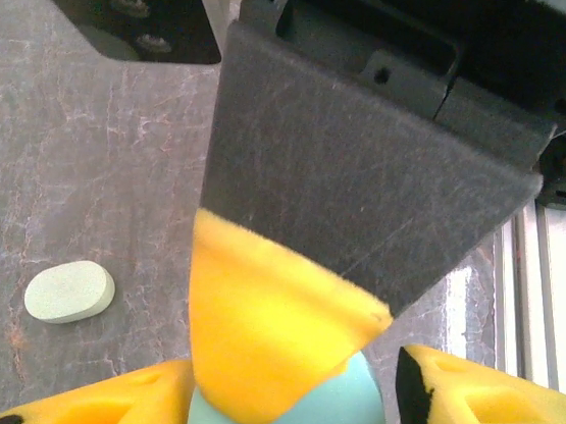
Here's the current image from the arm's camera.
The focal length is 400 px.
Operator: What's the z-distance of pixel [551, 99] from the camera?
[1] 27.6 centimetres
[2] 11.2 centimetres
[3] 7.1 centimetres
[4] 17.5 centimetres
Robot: [3] 7.1 centimetres
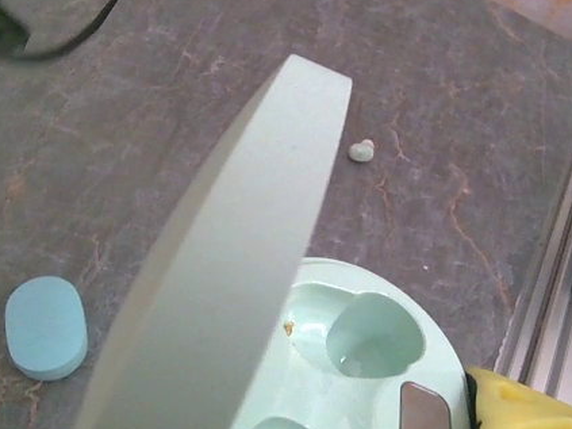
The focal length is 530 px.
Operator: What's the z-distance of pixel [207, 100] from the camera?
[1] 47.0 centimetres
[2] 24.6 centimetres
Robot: [1] 47.0 centimetres
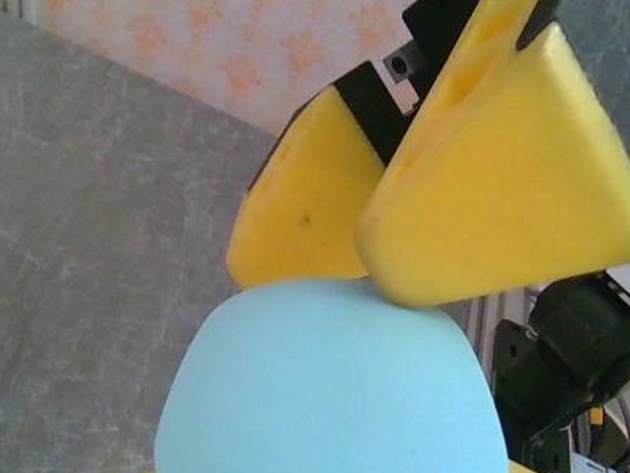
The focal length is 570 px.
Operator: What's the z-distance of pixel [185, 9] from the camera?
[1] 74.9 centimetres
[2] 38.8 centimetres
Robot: [1] 74.9 centimetres
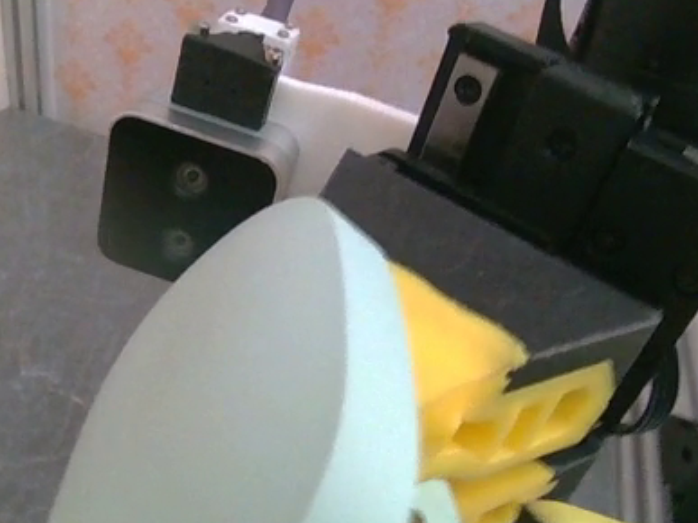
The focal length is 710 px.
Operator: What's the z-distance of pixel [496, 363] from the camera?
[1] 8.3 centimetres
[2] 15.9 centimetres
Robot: [1] 8.3 centimetres
